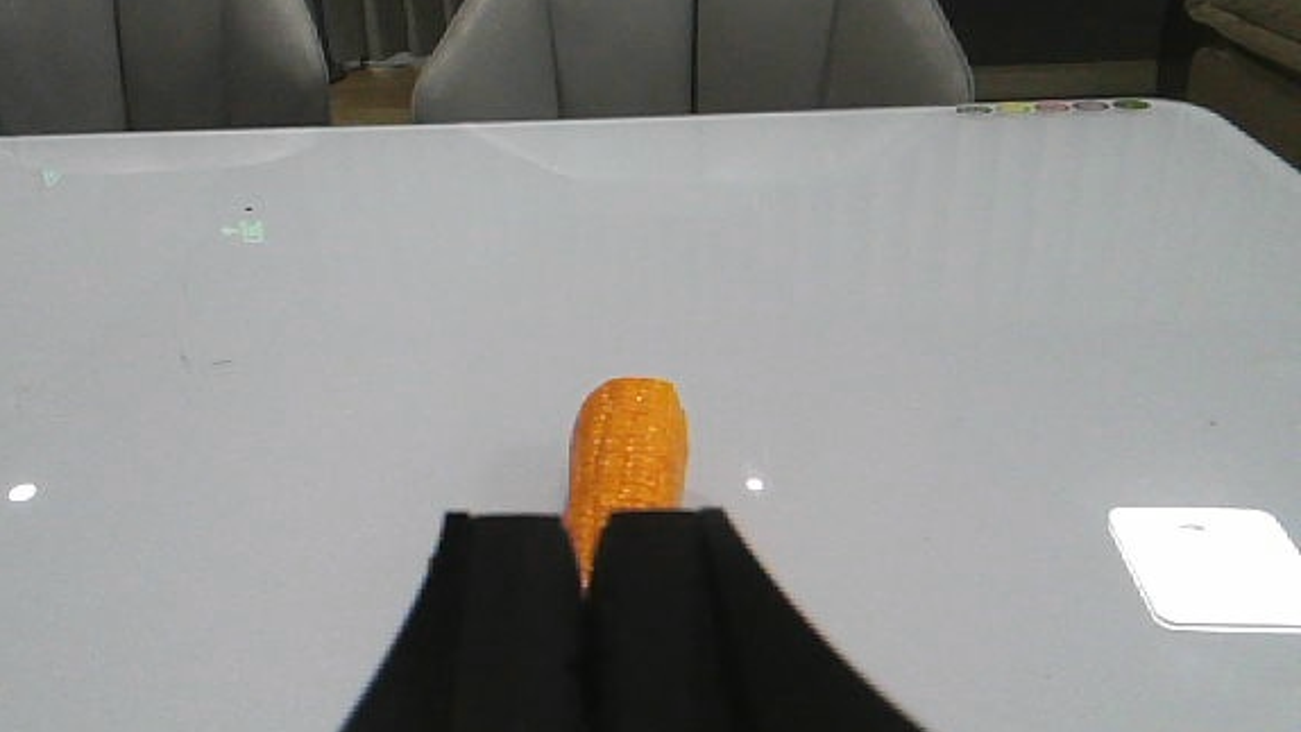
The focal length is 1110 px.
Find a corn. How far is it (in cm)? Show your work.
Location: (626, 452)
Edge pixels: (569, 478), (684, 489)
Size in pixels = √((684 - 569)² + (489 - 478)²) = 116 px
Real size ≈ 4.0 cm
Depth = focal length × real size / size in pixels = 1110 × 4.0 / 116 = 38.3 cm
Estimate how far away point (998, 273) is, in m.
0.59
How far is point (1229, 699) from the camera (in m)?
0.33
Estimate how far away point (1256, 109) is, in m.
1.45
